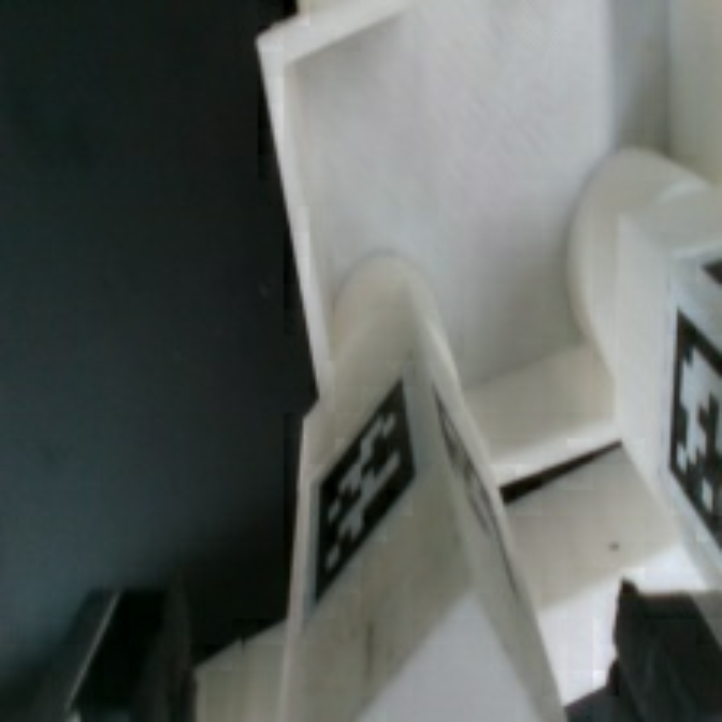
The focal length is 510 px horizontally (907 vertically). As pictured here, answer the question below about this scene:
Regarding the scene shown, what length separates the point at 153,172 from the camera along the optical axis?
134mm

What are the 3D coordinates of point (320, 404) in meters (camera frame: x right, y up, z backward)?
(-0.011, -0.007, -0.120)

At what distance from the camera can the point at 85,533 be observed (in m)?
0.156

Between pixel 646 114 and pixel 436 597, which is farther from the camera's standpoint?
pixel 646 114

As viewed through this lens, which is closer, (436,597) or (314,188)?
(436,597)

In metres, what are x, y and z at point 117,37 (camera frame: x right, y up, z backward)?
(-0.062, 0.044, -0.127)

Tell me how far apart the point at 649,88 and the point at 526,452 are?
0.063 metres

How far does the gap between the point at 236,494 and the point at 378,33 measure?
8.6 cm

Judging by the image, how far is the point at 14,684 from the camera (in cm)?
16.7

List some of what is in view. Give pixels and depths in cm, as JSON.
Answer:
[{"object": "tagged white slab", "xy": [388, 452], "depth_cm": 8.8}]

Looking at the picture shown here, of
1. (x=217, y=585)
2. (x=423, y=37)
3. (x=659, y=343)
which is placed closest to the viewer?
(x=659, y=343)

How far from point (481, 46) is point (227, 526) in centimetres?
10.8

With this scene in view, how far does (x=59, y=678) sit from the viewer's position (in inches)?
2.72

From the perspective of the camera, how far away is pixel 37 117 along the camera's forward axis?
130 mm

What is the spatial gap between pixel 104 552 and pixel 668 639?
151 millimetres

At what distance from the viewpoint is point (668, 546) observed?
138 millimetres

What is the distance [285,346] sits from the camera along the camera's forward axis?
146 mm

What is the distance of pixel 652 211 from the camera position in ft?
0.380
